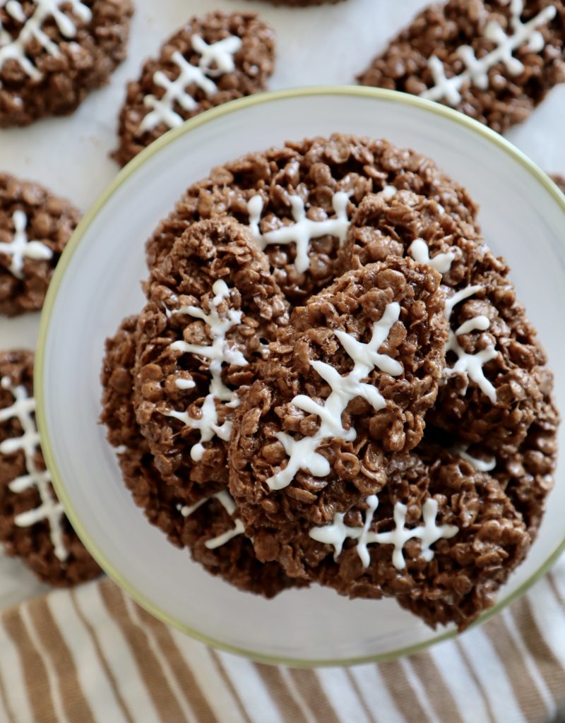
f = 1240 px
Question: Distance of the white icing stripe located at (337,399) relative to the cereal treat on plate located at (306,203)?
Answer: 7.1 cm

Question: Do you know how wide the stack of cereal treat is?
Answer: 15.0 cm

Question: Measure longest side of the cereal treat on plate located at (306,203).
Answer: 9.3 cm

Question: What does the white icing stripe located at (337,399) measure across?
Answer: 2.1 cm

